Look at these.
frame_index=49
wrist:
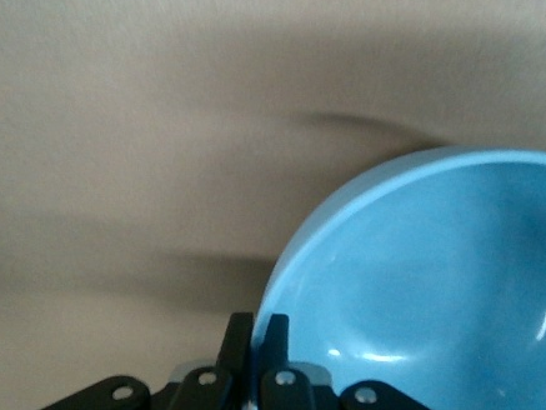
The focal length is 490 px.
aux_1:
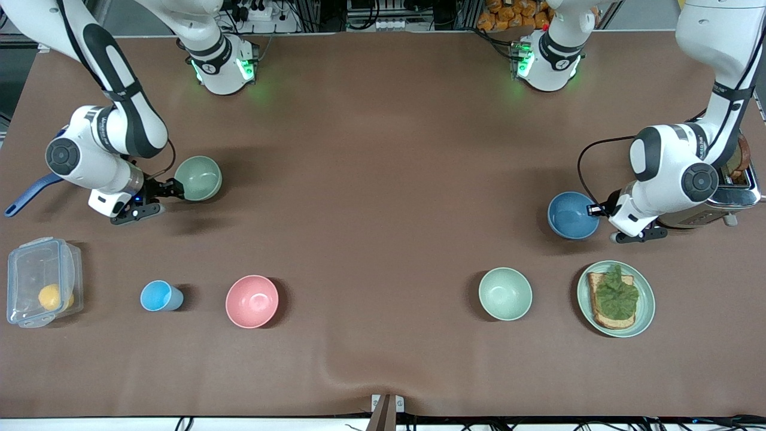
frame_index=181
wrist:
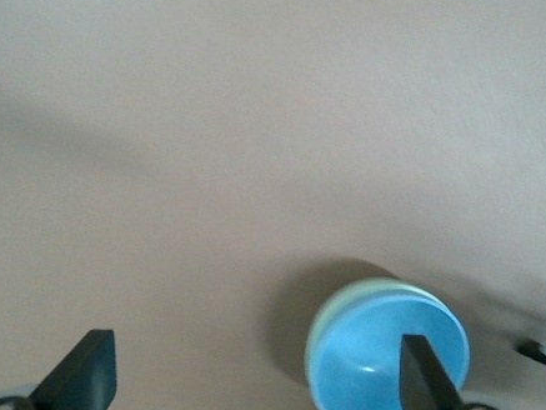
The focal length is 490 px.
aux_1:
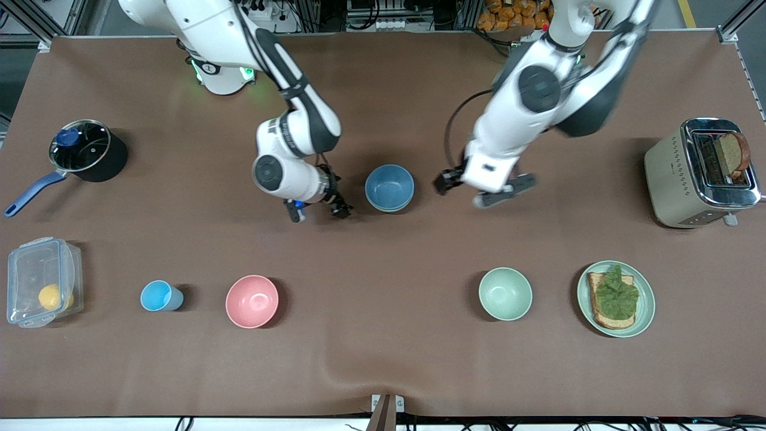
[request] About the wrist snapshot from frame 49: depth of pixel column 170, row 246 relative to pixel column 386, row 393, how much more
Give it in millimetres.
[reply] 88 millimetres behind.
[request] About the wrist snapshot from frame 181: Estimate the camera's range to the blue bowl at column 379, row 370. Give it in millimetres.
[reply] Somewhere near 458 millimetres.
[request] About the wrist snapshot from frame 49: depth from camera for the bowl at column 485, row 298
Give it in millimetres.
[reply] Maybe 189 millimetres.
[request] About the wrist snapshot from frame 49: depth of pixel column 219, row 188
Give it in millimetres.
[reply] The depth is 190 millimetres.
